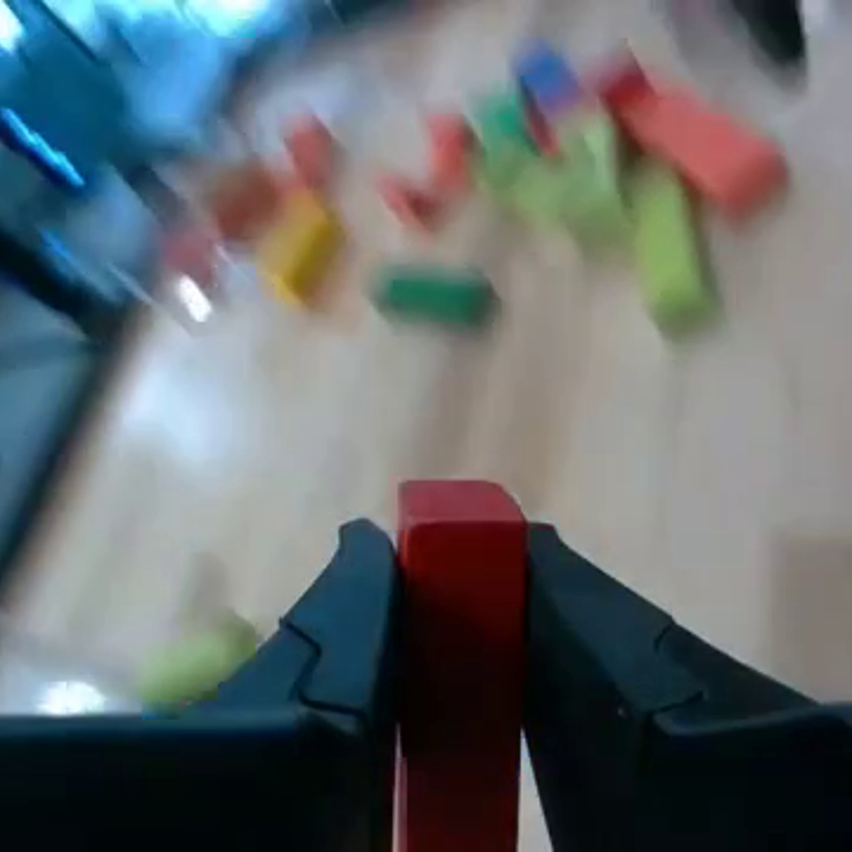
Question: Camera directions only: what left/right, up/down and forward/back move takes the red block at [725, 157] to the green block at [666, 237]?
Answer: Left: 0.026 meters; down: 0.035 meters; back: 0.000 meters.

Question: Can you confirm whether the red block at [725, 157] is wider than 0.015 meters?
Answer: Yes.

